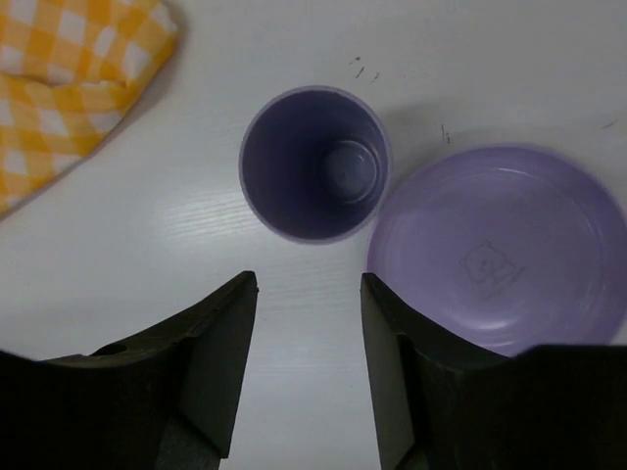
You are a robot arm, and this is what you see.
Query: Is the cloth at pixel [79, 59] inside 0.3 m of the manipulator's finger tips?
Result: no
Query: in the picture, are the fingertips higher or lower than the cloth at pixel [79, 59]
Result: lower
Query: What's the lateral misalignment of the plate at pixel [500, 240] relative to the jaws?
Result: right: 0.152 m
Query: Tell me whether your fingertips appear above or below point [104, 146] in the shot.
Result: below
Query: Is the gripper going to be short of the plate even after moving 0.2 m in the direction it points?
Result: no
